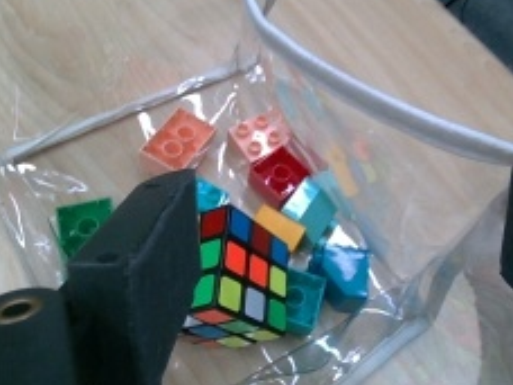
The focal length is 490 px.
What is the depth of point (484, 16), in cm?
154.2
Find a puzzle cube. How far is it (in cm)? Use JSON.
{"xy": [239, 305], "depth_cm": 23.7}
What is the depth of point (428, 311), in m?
0.311
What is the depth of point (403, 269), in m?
0.328
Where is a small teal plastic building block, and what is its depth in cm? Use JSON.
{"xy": [304, 284], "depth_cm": 29.5}
